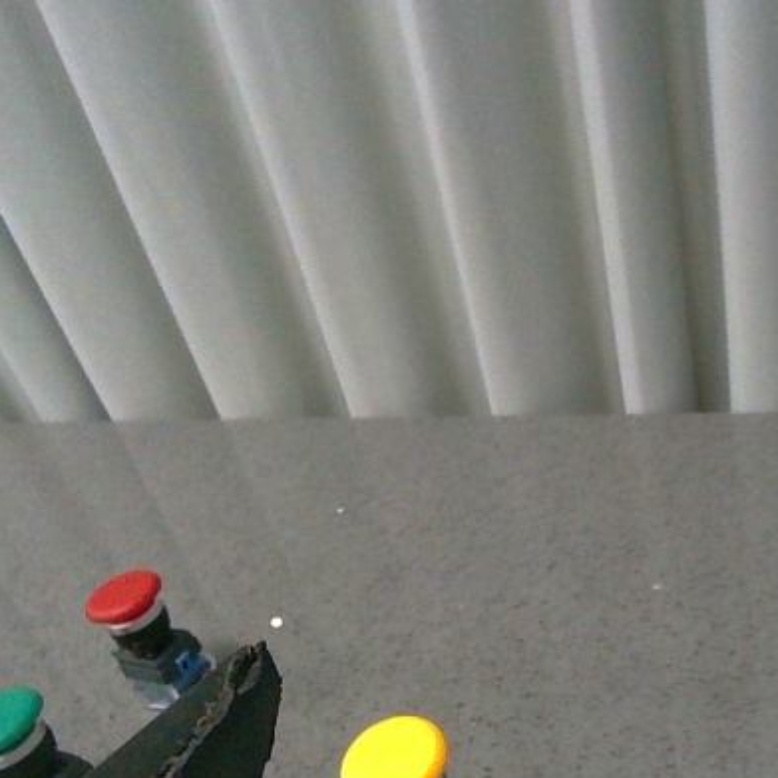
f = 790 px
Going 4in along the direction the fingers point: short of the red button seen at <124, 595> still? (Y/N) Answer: Y
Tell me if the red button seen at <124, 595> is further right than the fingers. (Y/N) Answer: N
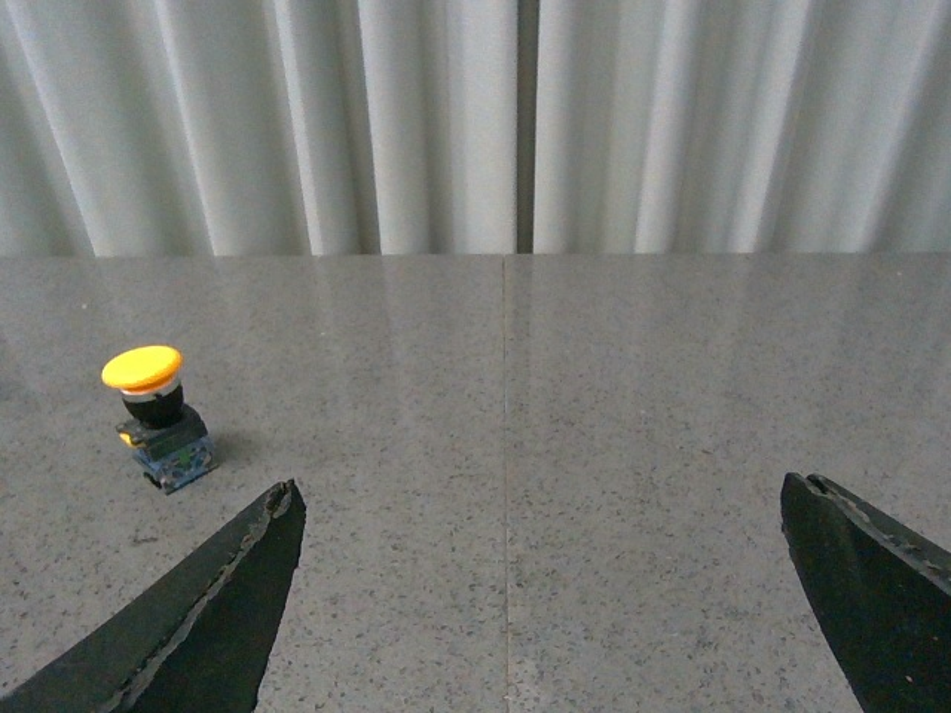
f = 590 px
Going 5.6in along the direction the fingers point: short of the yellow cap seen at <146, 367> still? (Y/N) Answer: Y
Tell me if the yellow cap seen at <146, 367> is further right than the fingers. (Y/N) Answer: N
